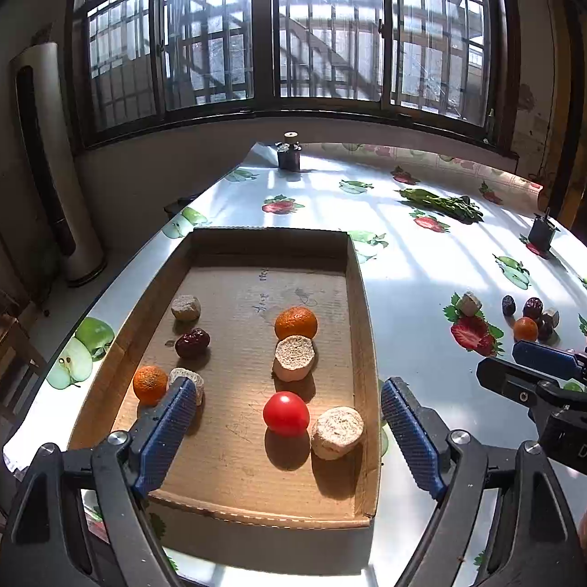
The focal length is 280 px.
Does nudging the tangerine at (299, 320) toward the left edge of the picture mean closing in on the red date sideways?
yes
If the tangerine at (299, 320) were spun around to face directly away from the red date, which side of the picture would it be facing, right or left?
right
